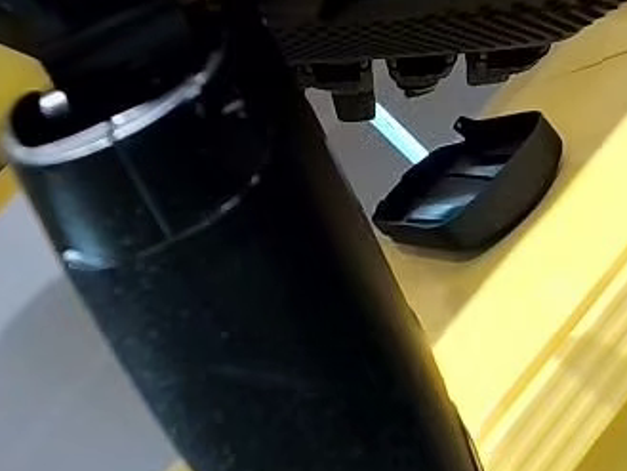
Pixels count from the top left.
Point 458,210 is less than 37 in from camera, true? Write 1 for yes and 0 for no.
1
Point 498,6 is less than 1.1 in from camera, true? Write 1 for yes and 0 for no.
0
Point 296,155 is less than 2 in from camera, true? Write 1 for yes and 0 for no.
0
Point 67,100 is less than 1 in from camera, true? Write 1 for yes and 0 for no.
0
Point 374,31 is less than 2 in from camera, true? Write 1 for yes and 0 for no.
0
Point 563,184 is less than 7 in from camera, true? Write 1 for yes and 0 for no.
0
